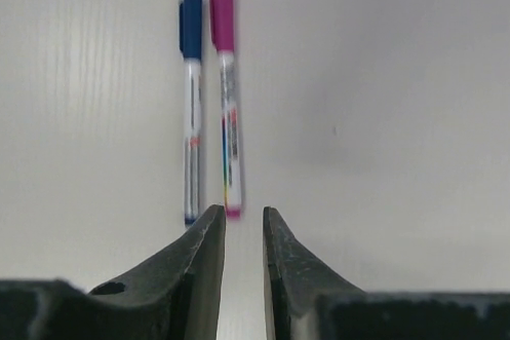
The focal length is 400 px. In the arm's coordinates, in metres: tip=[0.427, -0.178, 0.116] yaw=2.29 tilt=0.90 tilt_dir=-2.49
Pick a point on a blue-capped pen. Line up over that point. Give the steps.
Blue-capped pen: at (192, 2)
Going straight down, the gripper lands at: (251, 201)
Gap right in the image ~ -0.036 m
Gap up in the image ~ 0.122 m
Image right, in the arm's axes = (cos(yaw), sin(yaw)) = (cos(2.29), sin(2.29)) = (-0.659, 0.752)
Image up, in the arm's axes = (-sin(yaw), cos(yaw)) = (-0.752, -0.659)
Move = gap right * image right + gap up * image up = -0.036 * (-0.659, 0.752) + 0.122 * (-0.752, -0.659) = (-0.068, -0.107) m
Target = tip + move = (0.427, -0.178) + (-0.068, -0.107) = (0.359, -0.285) m
Length of the move = sqrt((-0.068)**2 + (-0.107)**2) = 0.127 m
Lined up to begin with (within 0.02 m)? 0.127 >= 0.02, so no
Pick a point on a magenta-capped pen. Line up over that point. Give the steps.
Magenta-capped pen: at (222, 0)
Going straight down, the gripper lands at: (251, 201)
Gap right in the image ~ -0.017 m
Gap up in the image ~ 0.124 m
Image right, in the arm's axes = (cos(yaw), sin(yaw)) = (cos(2.29), sin(2.29)) = (-0.659, 0.752)
Image up, in the arm's axes = (-sin(yaw), cos(yaw)) = (-0.752, -0.659)
Move = gap right * image right + gap up * image up = -0.017 * (-0.659, 0.752) + 0.124 * (-0.752, -0.659) = (-0.082, -0.095) m
Target = tip + move = (0.427, -0.178) + (-0.082, -0.095) = (0.345, -0.273) m
Length of the move = sqrt((-0.082)**2 + (-0.095)**2) = 0.125 m
Lined up to begin with (within 0.02 m)? 0.125 >= 0.02, so no
